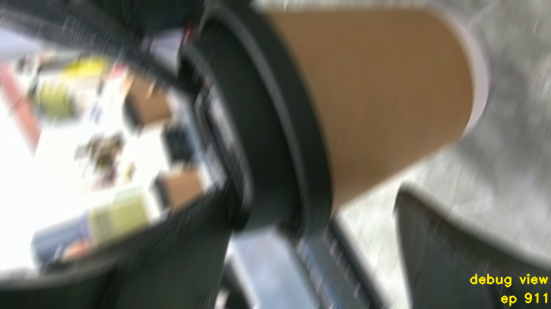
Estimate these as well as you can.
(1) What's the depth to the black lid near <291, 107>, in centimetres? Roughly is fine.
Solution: Around 11 centimetres
